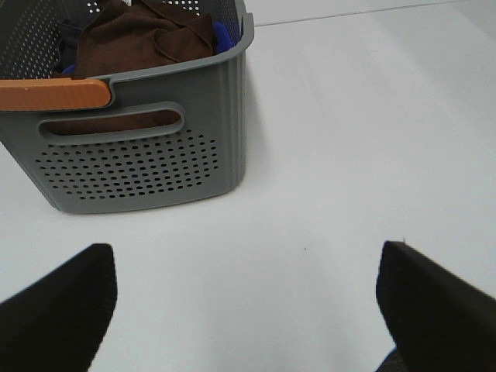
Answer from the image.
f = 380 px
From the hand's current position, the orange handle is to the left.
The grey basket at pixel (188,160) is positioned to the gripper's left.
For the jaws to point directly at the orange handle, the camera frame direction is up.
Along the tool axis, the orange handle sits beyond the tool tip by 185mm.
